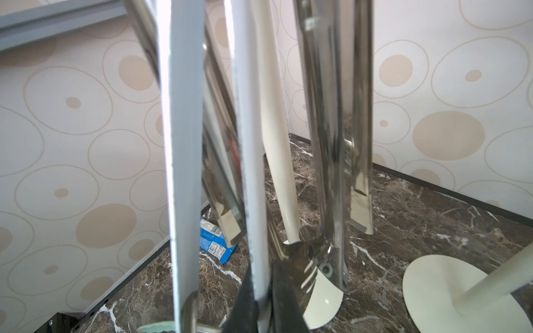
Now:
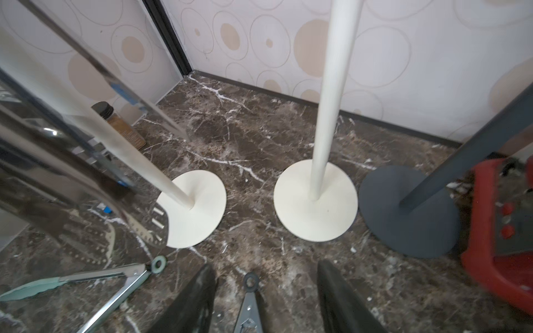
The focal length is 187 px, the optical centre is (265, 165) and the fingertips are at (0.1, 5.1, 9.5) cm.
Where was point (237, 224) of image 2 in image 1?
[360, 317]
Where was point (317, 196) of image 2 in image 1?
[470, 313]
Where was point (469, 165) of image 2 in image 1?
out of view
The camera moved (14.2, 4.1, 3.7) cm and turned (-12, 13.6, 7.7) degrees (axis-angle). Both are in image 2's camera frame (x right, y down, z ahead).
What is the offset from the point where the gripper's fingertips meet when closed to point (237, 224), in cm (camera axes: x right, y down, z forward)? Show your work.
Match in image 1: (360, 317)
Lens distortion: small
Corrected for the turn = (360, 317) rotated by (12, -13.6, -7.7) degrees = (315, 243)
Parallax in x = 315 − 237 = 78 px
Pixels from centre = 315 − 265 = 50 px
Depth = (focal length × move right − pixels from centre × move ahead) / parallax = (187 × 14.2 − 50 × 3.7) / 78 = (2655.4 − 185) / 78 = 2470.4 / 78 = 31.7 cm
Right of the camera ≈ -4.7 cm
Down from the camera ≈ 9.5 cm
Offset = (right, down, depth) − fingertips = (-4.7, 9.5, 31.7) − (0.1, 5.1, 9.5) = (-4.8, 4.4, 22.2) cm
Would the fingertips close on that exact spot? no
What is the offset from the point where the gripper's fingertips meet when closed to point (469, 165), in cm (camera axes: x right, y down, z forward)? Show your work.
Match in image 1: out of view, so can't triangulate
Estimated depth ≈ 18.4 cm
Right of the camera ≈ 20.2 cm
Down from the camera ≈ 0.1 cm
Offset = (right, down, depth) − fingertips = (20.2, 0.1, 18.4) − (0.1, 5.1, 9.5) = (20.1, -5.0, 8.9) cm
Would the fingertips close on that exact spot? no
